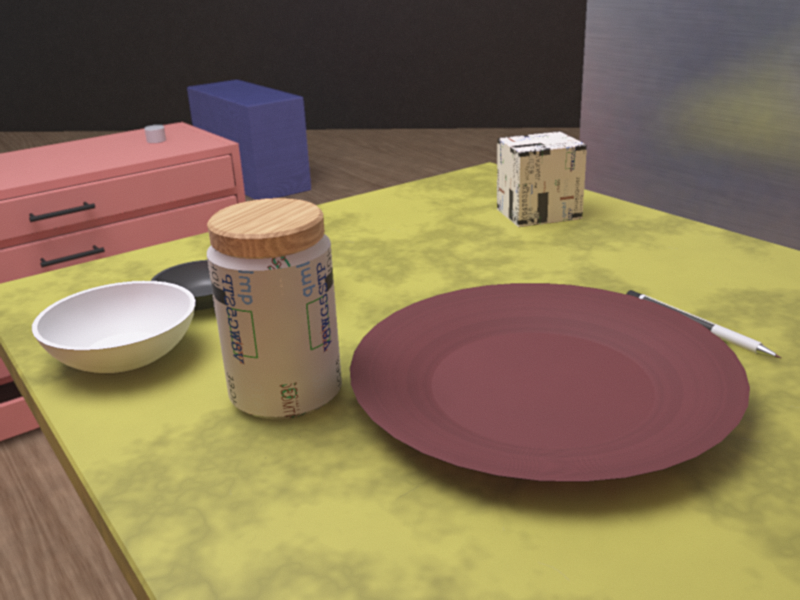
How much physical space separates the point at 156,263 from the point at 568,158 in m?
0.407

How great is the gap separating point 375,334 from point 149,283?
7.47 inches

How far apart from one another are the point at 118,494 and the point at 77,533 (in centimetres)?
102.9

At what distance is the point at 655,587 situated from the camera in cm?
35.8

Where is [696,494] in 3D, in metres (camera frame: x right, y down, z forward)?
(0.155, 0.102, 0.414)

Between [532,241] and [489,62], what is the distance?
127.13 inches

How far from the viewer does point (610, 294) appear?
1.945 feet

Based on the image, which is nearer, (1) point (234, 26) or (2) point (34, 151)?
(2) point (34, 151)

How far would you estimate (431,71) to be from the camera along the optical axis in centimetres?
384.0

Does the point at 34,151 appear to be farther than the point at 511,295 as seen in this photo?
Yes

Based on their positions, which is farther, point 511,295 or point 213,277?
point 511,295

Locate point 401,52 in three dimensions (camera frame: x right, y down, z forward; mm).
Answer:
(7, -1192, 3822)

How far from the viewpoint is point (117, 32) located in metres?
3.975

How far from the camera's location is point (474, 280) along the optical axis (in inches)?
26.66

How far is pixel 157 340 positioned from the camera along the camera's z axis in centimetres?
53.2

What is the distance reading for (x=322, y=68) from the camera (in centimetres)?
390.8

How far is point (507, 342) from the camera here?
1.855 ft
